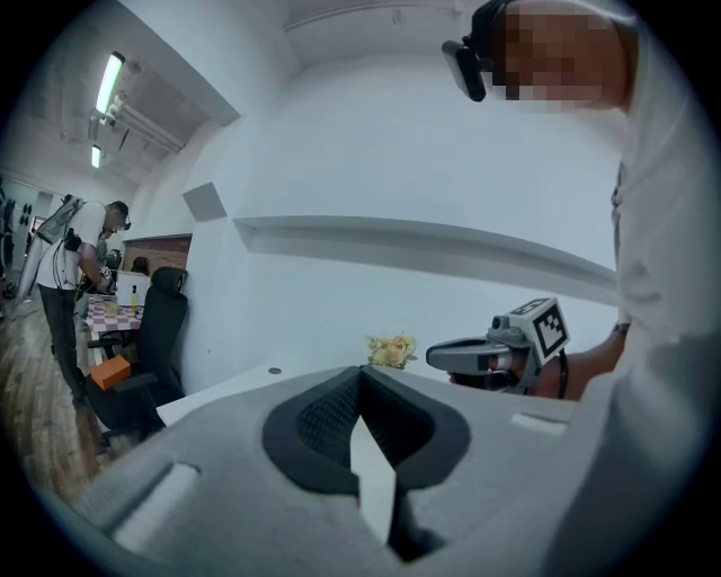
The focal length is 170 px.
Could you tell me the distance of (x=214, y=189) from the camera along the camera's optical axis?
2.093 feet

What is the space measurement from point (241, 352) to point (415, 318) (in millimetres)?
1035

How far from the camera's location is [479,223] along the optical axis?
525 millimetres

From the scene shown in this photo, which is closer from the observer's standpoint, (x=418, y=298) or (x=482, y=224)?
(x=482, y=224)

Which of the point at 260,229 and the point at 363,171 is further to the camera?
the point at 260,229

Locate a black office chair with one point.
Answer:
(152,349)

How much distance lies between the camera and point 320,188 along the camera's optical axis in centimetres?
66.8

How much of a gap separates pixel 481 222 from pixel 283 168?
3.120 feet

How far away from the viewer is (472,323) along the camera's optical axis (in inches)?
26.01

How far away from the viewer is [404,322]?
0.722 metres

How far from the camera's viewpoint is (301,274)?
83.9 centimetres

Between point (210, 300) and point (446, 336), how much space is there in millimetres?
1199

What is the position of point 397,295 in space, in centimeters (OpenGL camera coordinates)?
(16.0, -3.9, -73.7)

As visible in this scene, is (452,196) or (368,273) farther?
(368,273)

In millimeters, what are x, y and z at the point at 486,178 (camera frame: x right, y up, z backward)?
(504, 437, -521)

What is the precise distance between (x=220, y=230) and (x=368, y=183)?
2.734 feet

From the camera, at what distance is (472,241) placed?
2.132 ft

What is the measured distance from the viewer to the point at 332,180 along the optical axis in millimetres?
659
